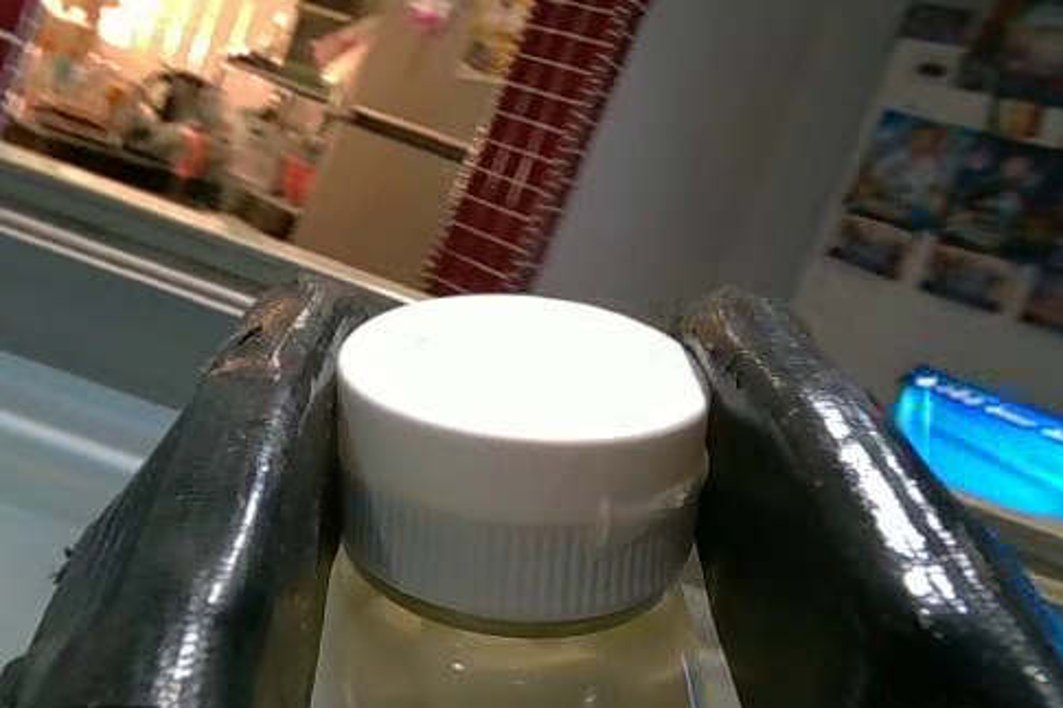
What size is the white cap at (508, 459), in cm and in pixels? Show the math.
True size ≈ 3.1 cm
Edge pixels: (343, 459), (704, 459)
Size in pixels = 704 - 343 = 361 px
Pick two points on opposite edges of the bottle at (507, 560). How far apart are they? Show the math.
True size ≈ 3.1 cm
Edge pixels: (338, 560), (684, 560)
Size in pixels = 684 - 338 = 346 px
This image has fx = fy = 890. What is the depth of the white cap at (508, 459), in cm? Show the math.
Depth = focal length * true size / size in pixels = 890 * 3.1 / 361 = 7.6 cm
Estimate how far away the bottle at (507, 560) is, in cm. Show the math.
Depth = focal length * true size / size in pixels = 890 * 3.1 / 346 = 8.0 cm
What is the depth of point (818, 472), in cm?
6.5
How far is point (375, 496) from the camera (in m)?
0.07
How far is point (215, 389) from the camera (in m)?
0.07
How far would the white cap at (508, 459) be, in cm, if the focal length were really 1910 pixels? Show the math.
Depth = focal length * true size / size in pixels = 1910 * 3.1 / 361 = 16.4 cm
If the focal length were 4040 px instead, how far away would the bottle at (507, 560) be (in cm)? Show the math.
Depth = focal length * true size / size in pixels = 4040 * 3.1 / 346 = 36.2 cm
